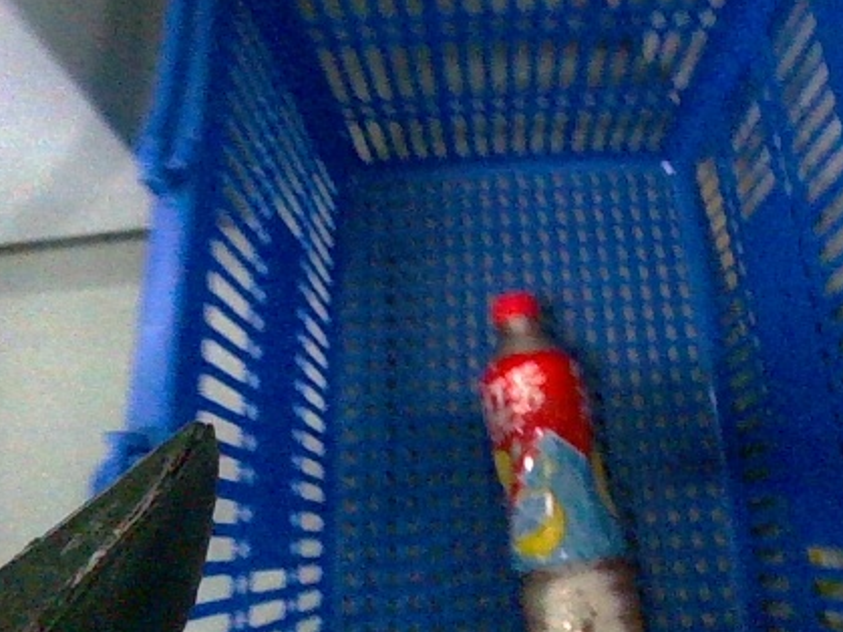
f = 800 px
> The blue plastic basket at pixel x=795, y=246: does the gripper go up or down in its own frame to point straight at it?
Down
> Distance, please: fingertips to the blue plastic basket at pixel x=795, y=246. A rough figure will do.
Roughly 356 millimetres
